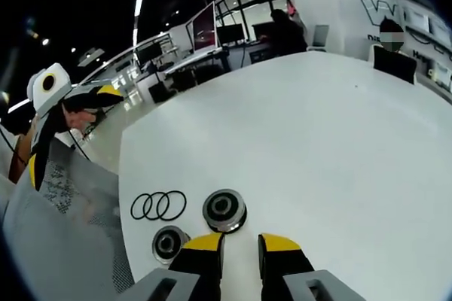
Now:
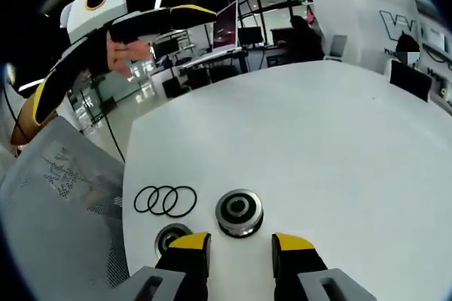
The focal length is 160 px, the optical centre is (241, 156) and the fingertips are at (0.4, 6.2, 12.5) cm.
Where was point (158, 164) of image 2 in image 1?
[149, 172]
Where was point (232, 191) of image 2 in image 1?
[217, 191]
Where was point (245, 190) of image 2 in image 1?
[229, 190]
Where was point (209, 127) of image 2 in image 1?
[196, 131]
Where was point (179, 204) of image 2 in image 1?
[171, 208]
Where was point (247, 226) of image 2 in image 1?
[232, 222]
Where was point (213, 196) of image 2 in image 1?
[200, 198]
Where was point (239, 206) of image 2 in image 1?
[222, 205]
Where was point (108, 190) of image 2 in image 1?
[106, 202]
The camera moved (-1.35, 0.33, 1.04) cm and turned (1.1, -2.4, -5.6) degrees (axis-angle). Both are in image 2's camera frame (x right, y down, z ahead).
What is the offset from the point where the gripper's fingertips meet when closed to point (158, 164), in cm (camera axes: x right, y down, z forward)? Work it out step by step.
Same point in image 1: (149, 172)
Lens distortion: too large to triangulate
Depth by eye ≈ 23.2 cm
Right of the camera ≈ -13.3 cm
Down from the camera ≈ 1.3 cm
Offset = (right, down, depth) - fingertips = (-13.3, 1.3, 23.2) - (0.4, 6.2, 12.5) = (-13.7, -4.9, 10.7) cm
Would closing now pinch that exact spot? no
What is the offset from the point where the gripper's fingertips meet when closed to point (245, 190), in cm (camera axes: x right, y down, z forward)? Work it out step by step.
Same point in image 1: (229, 190)
Lens distortion: too large to triangulate
Depth by eye ≈ 14.6 cm
Right of the camera = (x - centre x) × depth / focal length = (245 - 241) × 14.6 / 160 = 0.4 cm
Down from the camera = (y - centre y) × depth / focal length = (190 - 156) × 14.6 / 160 = 3.1 cm
Offset = (right, down, depth) - fingertips = (0.4, 3.1, 14.6) - (0.4, 6.2, 12.5) = (0.0, -3.1, 2.1) cm
Would closing now pinch that exact spot? no
